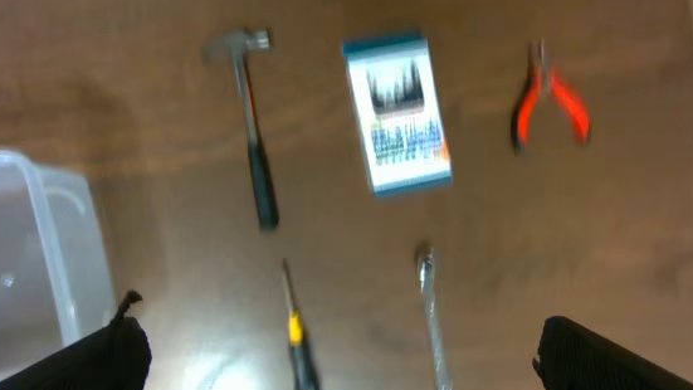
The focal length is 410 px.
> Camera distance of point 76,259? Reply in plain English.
In this image, the depth of point 76,259 is roughly 13.2 inches.
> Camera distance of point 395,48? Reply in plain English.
In this image, the depth of point 395,48 is roughly 14.8 inches.
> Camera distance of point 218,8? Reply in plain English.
In this image, the depth of point 218,8 is roughly 14.9 inches.
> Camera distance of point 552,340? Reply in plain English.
In this image, the depth of point 552,340 is roughly 3.6 inches.
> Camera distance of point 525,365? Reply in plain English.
In this image, the depth of point 525,365 is roughly 16.3 inches.
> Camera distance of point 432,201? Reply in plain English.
In this image, the depth of point 432,201 is roughly 15.8 inches.
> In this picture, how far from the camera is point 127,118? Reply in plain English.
Point 127,118 has a depth from the camera of 14.5 inches.
